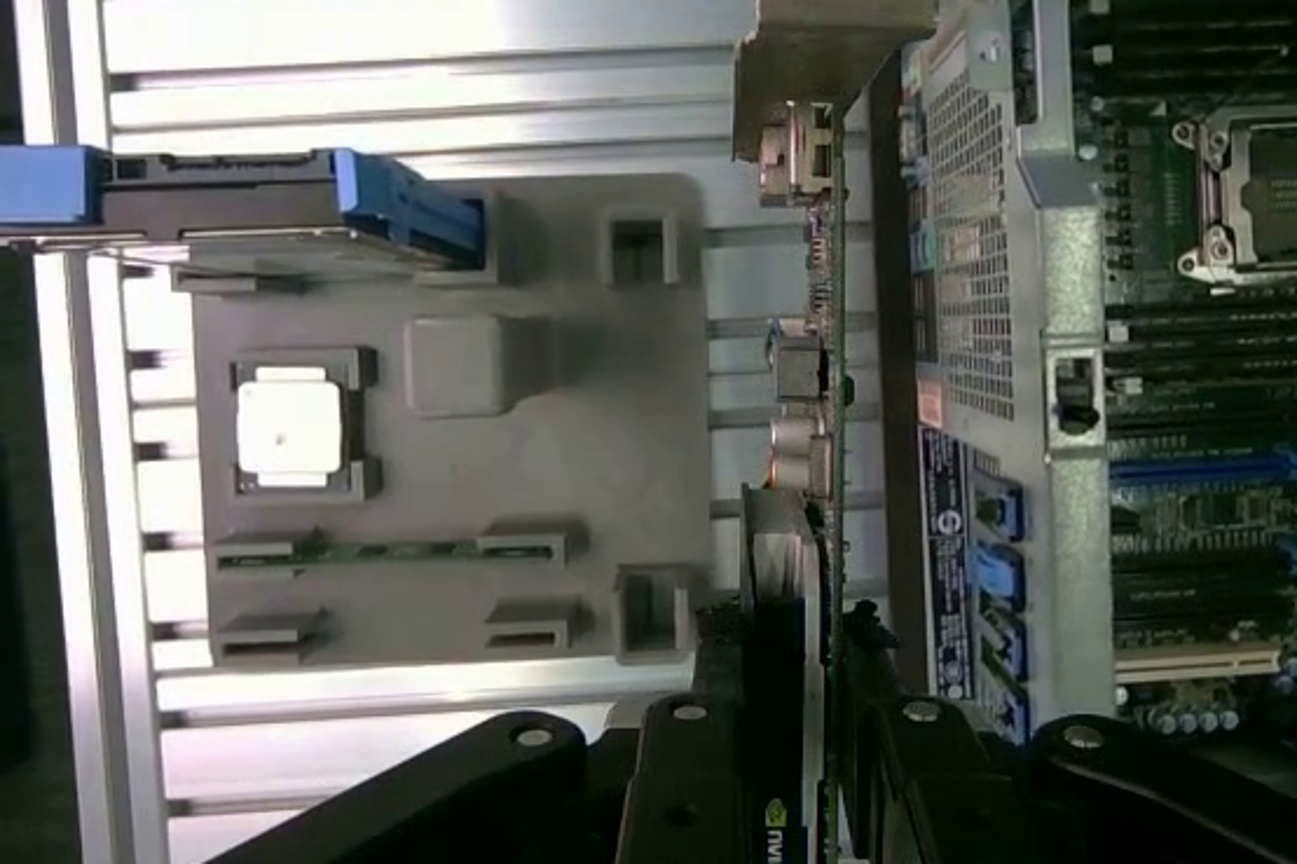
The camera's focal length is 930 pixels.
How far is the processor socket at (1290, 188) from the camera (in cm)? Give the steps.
Physical size ≈ 7.4 cm
Edge pixels: (1287, 106), (1294, 281)
Size in the image = √((1294 − 1287)² + (281 − 106)²) = 175 px
Distance = focal length × physical size / size in the image = 930 × 7.4 / 175 = 39.3 cm
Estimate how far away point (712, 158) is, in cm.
40.2
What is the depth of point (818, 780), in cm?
13.3
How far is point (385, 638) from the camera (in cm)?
39.5
